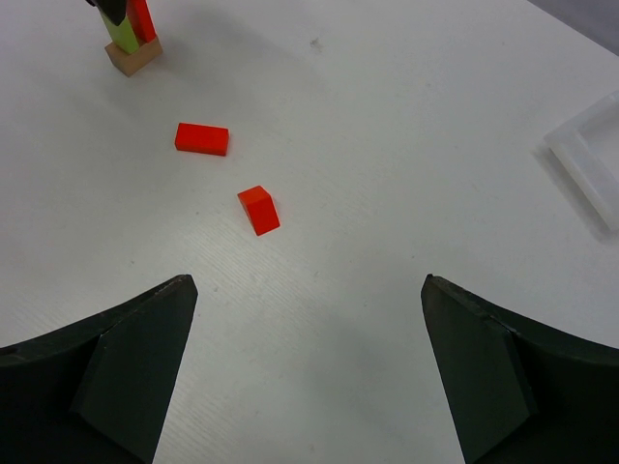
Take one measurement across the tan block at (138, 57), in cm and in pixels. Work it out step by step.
Real span ≈ 4.8 cm
Endpoints: (111, 60), (157, 55)
Span in the image = √((157 - 111)² + (60 - 55)²) = 46 px
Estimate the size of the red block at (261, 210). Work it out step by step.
Real span ≈ 4.4 cm
Endpoints: (251, 189), (270, 229)
Span in the image = √((270 - 251)² + (229 - 189)²) = 44 px
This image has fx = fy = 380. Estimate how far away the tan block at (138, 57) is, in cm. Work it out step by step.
Distance = focal length × real span / span in the image = 380 × 4.8 / 46 = 39.7 cm
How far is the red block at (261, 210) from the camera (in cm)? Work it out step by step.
Distance = focal length × real span / span in the image = 380 × 4.4 / 44 = 38.0 cm
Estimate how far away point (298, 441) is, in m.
0.316
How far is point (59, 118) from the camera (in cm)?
38.1
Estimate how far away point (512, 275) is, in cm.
38.2
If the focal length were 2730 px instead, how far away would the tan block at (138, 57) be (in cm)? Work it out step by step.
Distance = focal length × real span / span in the image = 2730 × 4.8 / 46 = 284.9 cm
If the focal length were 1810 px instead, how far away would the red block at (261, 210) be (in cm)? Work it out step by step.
Distance = focal length × real span / span in the image = 1810 × 4.4 / 44 = 181.0 cm
